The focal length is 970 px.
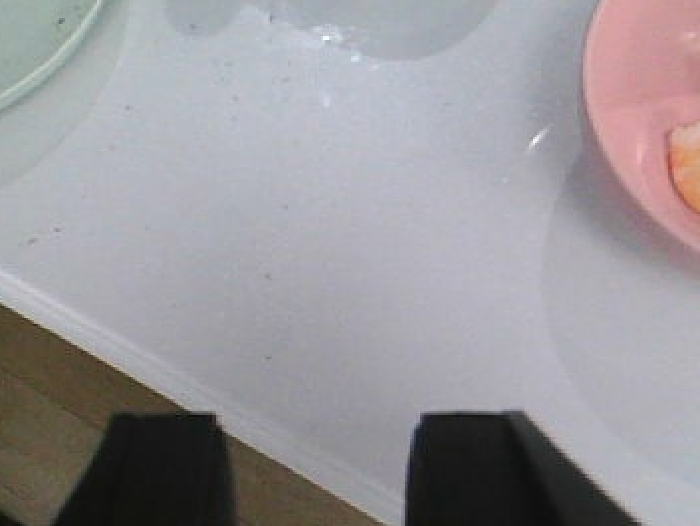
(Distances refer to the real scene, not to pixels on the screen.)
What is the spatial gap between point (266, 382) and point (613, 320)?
4.81 inches

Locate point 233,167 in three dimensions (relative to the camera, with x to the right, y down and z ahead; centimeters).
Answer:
(-4.3, -3.5, 35.7)

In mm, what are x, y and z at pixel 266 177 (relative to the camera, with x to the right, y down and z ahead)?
(-31, -31, 357)

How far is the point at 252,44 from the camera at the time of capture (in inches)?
14.74

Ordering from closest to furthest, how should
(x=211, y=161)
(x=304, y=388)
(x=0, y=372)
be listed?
(x=304, y=388) → (x=211, y=161) → (x=0, y=372)

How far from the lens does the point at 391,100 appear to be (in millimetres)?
370

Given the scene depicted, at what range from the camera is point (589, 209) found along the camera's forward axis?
1.180 ft

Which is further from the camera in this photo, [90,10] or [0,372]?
[0,372]

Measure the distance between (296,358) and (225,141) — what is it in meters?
0.086

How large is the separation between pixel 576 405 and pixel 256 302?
11.4cm

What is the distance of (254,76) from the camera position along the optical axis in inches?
14.57

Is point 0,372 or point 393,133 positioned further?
point 0,372

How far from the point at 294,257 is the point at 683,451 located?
14.5cm

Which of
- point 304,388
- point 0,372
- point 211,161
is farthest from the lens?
point 0,372

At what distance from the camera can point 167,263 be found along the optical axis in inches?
13.54

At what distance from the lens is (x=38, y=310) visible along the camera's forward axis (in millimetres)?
337

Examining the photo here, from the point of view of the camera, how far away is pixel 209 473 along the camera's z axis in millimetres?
96

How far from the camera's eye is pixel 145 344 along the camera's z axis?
0.334 meters

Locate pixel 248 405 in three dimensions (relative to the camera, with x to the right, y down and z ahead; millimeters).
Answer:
(-34, 48, 330)

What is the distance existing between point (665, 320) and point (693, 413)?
3.2 cm

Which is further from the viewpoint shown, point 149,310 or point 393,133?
point 393,133

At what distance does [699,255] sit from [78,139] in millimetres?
217

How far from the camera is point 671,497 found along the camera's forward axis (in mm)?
327
